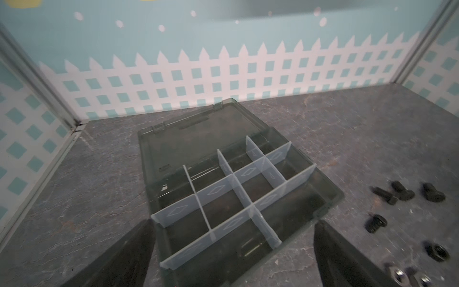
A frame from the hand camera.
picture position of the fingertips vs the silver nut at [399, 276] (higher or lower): higher
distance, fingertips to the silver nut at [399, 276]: 31.3 centimetres
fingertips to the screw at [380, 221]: 32.1 centimetres
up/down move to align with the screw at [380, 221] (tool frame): down 15.5 centimetres
